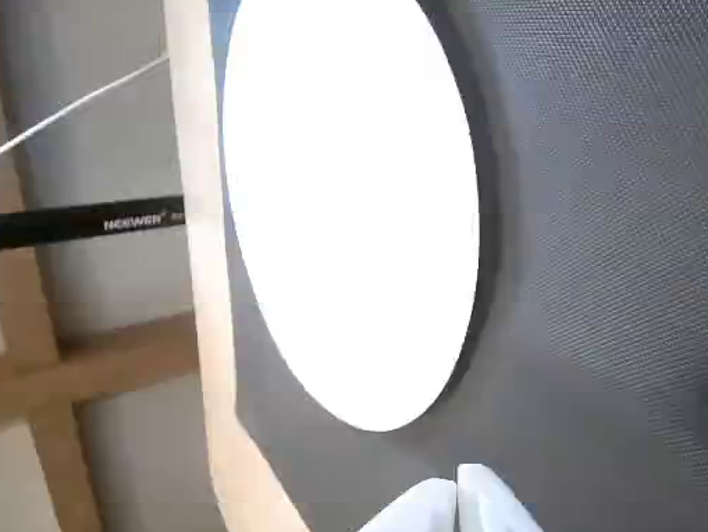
Input: Is pixel (540, 383) farther from the camera than pixel (655, 258), or is it the other way around?
Output: That would be pixel (540, 383).
Input: Is pixel (698, 431) farther from the camera than pixel (559, 372), or is it the other way around?
Output: That would be pixel (559, 372).
